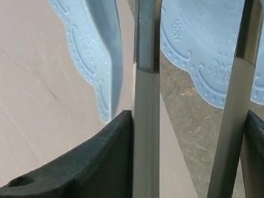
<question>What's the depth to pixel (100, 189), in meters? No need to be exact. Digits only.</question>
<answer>0.10</answer>
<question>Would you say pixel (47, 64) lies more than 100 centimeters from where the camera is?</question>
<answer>No.</answer>
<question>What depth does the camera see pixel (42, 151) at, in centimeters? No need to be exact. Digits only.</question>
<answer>55</answer>
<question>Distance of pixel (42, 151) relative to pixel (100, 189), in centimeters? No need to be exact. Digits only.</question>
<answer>47</answer>
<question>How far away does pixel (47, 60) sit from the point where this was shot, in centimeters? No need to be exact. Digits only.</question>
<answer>54</answer>
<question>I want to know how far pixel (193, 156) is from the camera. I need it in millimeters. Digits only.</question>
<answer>480</answer>
